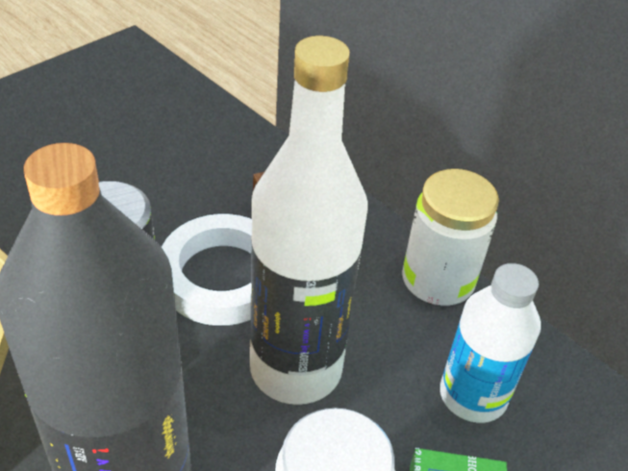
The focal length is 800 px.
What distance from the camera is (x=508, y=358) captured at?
1.877 ft

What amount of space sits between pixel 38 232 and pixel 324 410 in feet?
0.699

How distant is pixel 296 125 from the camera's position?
47.1cm

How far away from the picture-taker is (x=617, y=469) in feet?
2.013

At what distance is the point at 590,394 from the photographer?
25.97 inches

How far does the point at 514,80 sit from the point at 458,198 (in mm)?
343

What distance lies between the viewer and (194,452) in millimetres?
601

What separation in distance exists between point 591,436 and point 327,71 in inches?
14.94

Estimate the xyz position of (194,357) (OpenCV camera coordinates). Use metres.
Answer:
(-0.098, 0.100, 0.661)

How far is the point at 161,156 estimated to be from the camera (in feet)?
2.725

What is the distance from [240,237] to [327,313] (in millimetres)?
201

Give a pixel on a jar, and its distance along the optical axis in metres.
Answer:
[450, 236], 0.648 metres

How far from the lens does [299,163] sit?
1.589ft

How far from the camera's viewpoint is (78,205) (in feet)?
1.158

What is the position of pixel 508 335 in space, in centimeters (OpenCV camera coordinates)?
(13.6, 7.0, 56.1)

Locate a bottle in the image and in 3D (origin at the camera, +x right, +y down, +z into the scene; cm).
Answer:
[97,347], at (-10.2, 5.3, 38.0)
